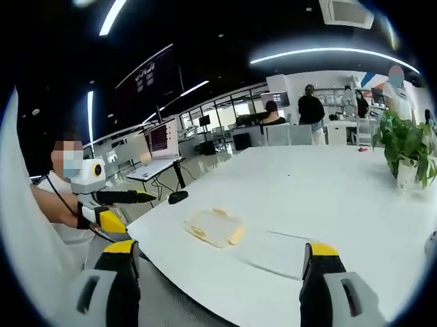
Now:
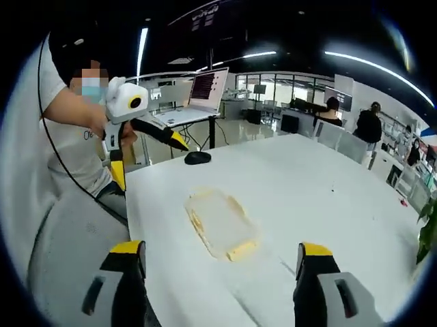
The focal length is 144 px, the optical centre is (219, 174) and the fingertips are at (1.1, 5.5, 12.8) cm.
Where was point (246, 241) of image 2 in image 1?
[237, 228]
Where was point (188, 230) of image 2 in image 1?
[194, 241]
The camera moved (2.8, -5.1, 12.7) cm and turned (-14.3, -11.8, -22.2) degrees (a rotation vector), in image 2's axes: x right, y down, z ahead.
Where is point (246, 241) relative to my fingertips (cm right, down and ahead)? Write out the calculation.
Same point in image 1: (237, 228)
Lens distortion: small
Without the rotation = (237, 228) rotated by (14.3, 11.8, 22.2) degrees = (251, 200)
Disparity in y = 200 - 241 = -41 px
Pixels from centre = 200 - 174 = 26 px
Depth = (focal length × move down - pixels from centre × move ahead) / disparity = (144 × (-5.1) - 26 × 12.7) / (-41) = (-734.4 - 330.2) / (-41) = -1064.6 / (-41) = 26.0 cm
Right of the camera ≈ 5.3 cm
Down from the camera ≈ 13.4 cm
Offset = (right, down, depth) - fingertips = (5.3, 13.4, 26.0) - (1.1, 5.5, 12.8) = (4.2, 7.9, 13.2) cm
Between the fingers? no
